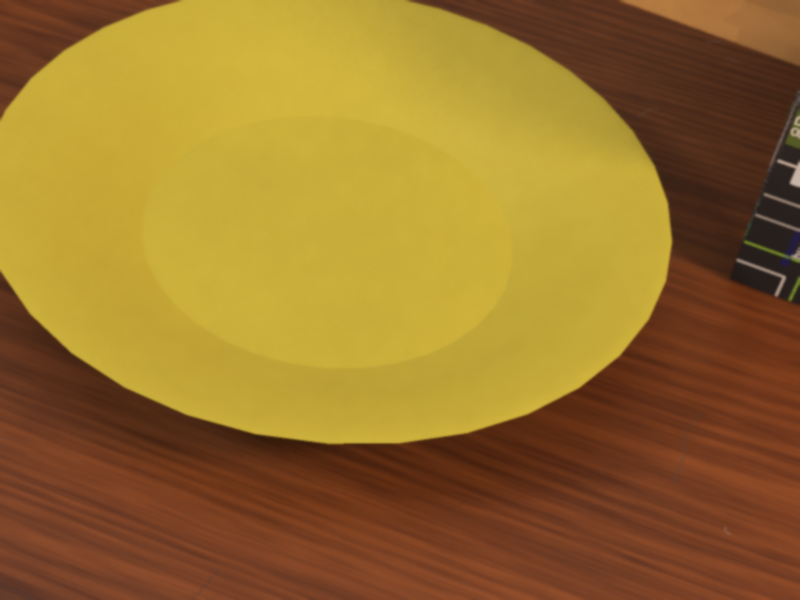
[request] What's the range from the camera to the plate at 329,217?
[reply] Roughly 34.7 centimetres
[request] What's the range from the camera to the point at 302,259?
[reply] Roughly 33.4 centimetres
[request] What's the range from the camera to the point at 671,169?
[reply] Roughly 38.5 centimetres
[request] What's the range from the camera to the point at 447,406?
[reply] Roughly 28.8 centimetres
[request] What's the range from the camera to the point at 595,107?
[reply] Roughly 36.5 centimetres
